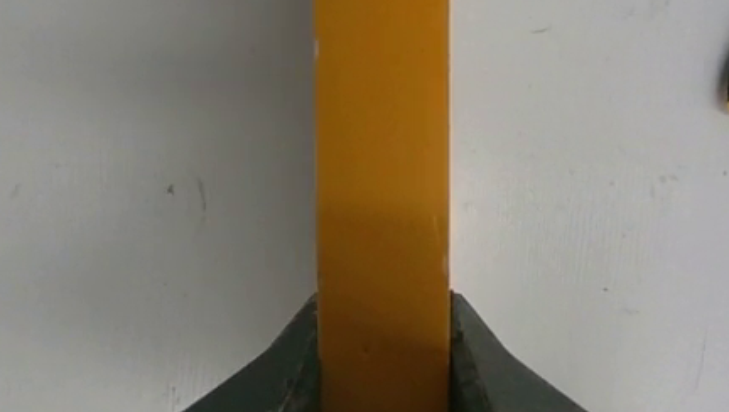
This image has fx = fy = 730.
What's the straight distance from the spot at <49, 134> over to the spot at <716, 134> (mm)? A rough figure will do.
426 millimetres
How far off is the spot at <49, 134> from whoever took this picture (mm)? A rough figure will do.
387 millimetres
Looking at this photo, what's the depth of the spot at <716, 134> (mm)? A rough figure will do.
496 millimetres
Estimate the camera's range to the spot at <409, 147>. In mm, please. A rough figure will do.
111 millimetres
How far apart, point to point, are the spot at <51, 395> and the spot at <132, 294> (mm)? A rough figure will do.
69 millimetres
For the spot at <132, 294> and the spot at <360, 53>, whose distance to the camera is larger?
the spot at <132, 294>
